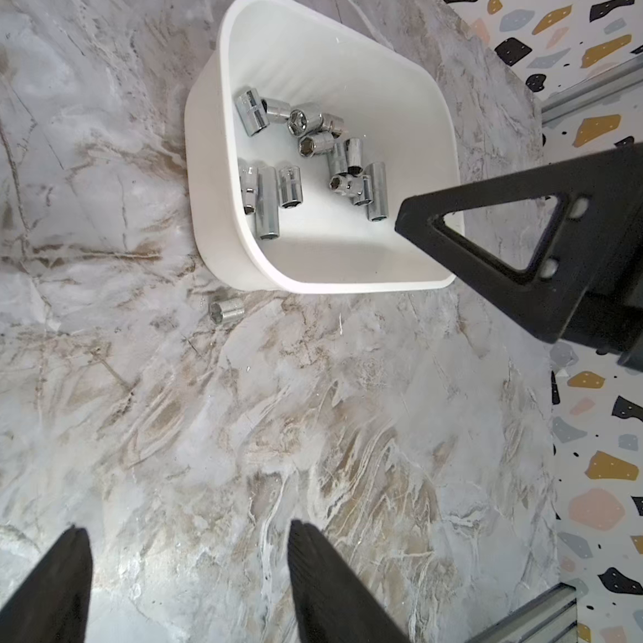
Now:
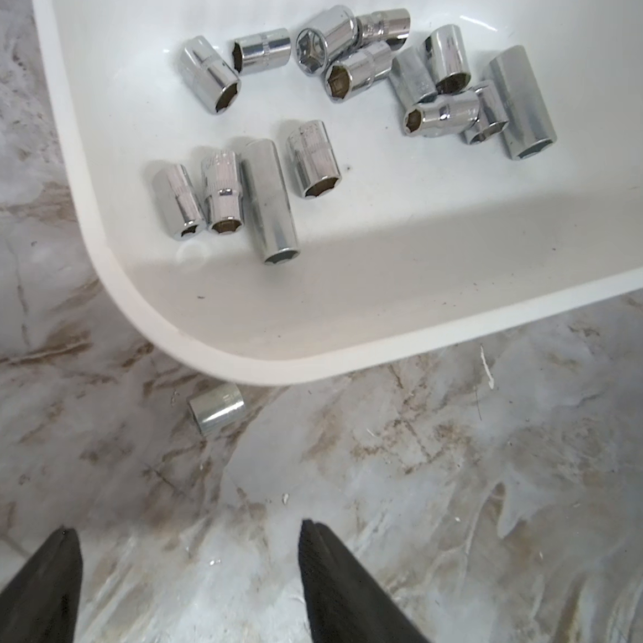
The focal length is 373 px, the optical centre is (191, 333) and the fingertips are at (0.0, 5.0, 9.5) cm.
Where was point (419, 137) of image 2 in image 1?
[334, 192]
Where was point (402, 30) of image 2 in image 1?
[339, 131]
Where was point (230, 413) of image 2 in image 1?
[236, 315]
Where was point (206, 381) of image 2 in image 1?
[219, 296]
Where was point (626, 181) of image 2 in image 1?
[408, 247]
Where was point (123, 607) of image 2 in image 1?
[164, 412]
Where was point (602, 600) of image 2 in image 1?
[363, 441]
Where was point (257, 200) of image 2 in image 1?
[263, 200]
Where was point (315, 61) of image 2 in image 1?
[297, 129]
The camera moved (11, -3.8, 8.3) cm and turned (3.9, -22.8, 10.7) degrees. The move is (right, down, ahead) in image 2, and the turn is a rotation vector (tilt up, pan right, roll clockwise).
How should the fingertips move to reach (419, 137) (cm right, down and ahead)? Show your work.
In image 1: (334, 192)
Lens distortion: small
Corrected for the turn = (334, 192) rotated by (-3.9, 22.8, -10.7) degrees = (500, 142)
Shift in x = 500 - 419 = 81 px
Pixels from centre = 500 - 191 = 309 px
Depth = (focal length * move right - pixels from centre * move ahead) / shift = (373 * 11 - 309 * 8.3) / 81 = (4103 - 2564.7) / 81 = 1538.3 / 81 = 19.0 cm
Right of the camera ≈ 11.7 cm
Down from the camera ≈ -9.4 cm
Offset = (right, down, depth) - fingertips = (11.7, -9.4, 19.0) - (0.0, 5.0, 9.5) = (11.7, -14.4, 9.5) cm
Between the fingers? no
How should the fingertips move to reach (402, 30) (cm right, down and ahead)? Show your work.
In image 1: (339, 131)
Lens distortion: small
Corrected for the turn = (339, 131) rotated by (-3.9, 22.8, -10.7) degrees = (489, 71)
Shift in x = 489 - 402 = 87 px
Pixels from centre = 489 - 191 = 298 px
Depth = (focal length * move right - pixels from centre * move ahead) / shift = (373 * 11 - 298 * 8.3) / 87 = (4103 - 2473.4) / 87 = 1629.6 / 87 = 18.7 cm
Right of the camera ≈ 10.6 cm
Down from the camera ≈ -14.3 cm
Offset = (right, down, depth) - fingertips = (10.6, -14.3, 18.7) - (0.0, 5.0, 9.5) = (10.6, -19.3, 9.2) cm
Between the fingers? no
